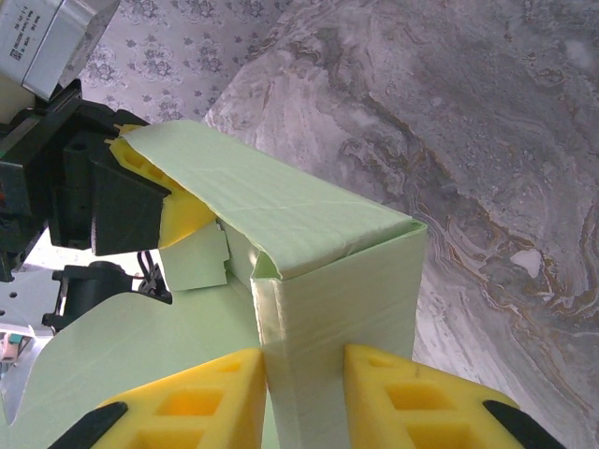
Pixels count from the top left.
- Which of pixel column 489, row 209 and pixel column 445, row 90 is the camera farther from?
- pixel column 445, row 90
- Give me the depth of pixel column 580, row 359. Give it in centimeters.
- 23.3 cm
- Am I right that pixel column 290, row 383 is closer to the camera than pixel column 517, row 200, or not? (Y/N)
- Y
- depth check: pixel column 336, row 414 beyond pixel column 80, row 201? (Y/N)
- N
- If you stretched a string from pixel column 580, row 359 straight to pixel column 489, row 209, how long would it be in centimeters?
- 12.2 cm
